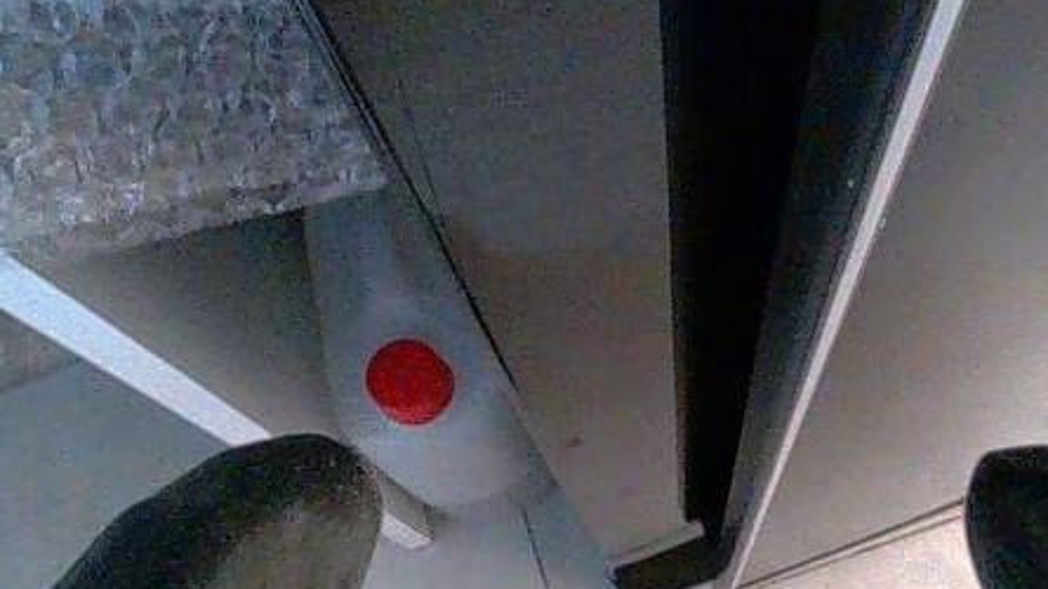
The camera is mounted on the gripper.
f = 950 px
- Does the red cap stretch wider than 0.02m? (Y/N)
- Y
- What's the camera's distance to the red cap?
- about 0.512m
